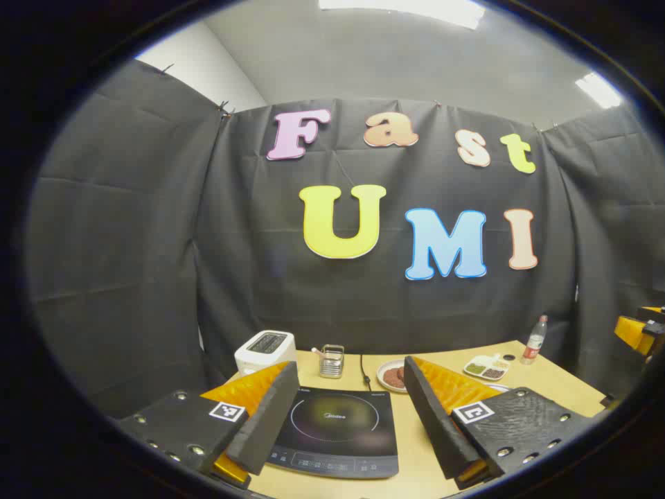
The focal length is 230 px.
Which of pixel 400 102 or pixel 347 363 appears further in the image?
pixel 400 102

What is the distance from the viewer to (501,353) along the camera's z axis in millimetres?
687

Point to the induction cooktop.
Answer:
(338,431)

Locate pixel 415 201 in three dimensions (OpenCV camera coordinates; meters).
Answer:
(0.355, -0.240, 0.889)

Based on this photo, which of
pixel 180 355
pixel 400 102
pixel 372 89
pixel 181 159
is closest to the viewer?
pixel 180 355

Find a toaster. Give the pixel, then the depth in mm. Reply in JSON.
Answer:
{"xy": [264, 351], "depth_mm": 583}

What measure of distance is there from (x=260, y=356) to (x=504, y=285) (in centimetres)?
108.2

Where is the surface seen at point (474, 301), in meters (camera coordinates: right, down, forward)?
(0.646, 0.268, 0.832)

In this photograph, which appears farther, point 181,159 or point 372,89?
point 372,89

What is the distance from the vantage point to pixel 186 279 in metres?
0.825

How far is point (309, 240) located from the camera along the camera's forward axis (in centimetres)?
92.1

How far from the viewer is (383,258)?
2.929 ft

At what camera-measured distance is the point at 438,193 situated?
0.880m

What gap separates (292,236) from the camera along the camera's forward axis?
93.2 centimetres

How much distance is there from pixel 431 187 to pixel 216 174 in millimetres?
1056

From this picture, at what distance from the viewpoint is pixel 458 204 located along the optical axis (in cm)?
86.5

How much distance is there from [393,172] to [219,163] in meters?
0.885

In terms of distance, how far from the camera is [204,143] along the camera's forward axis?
900mm

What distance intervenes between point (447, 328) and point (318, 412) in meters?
0.712
